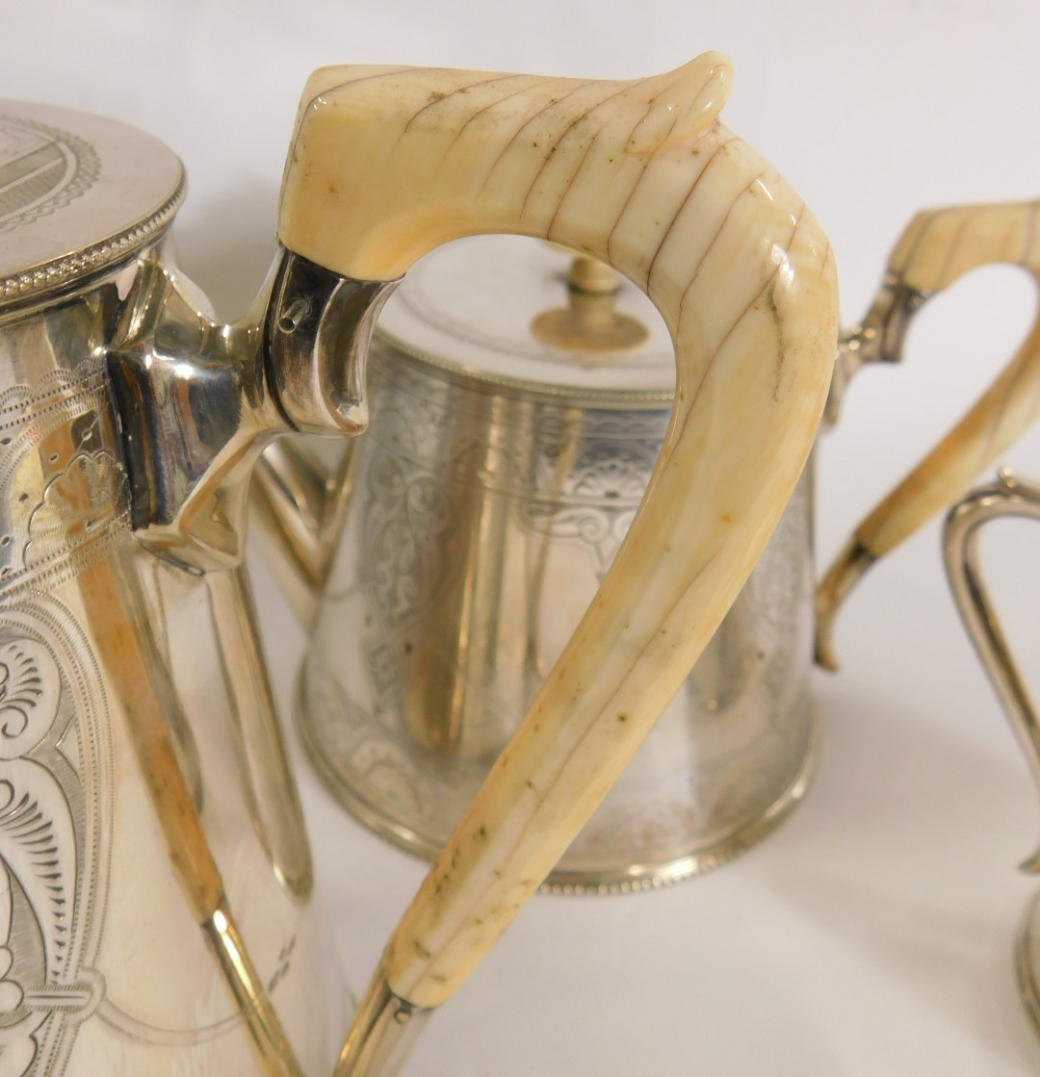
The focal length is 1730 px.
[INFO] physical length of the curved ivory handle @ x=717, y=431: 120mm
[INFO] the curved ivory handle @ x=717, y=431 width: 72mm
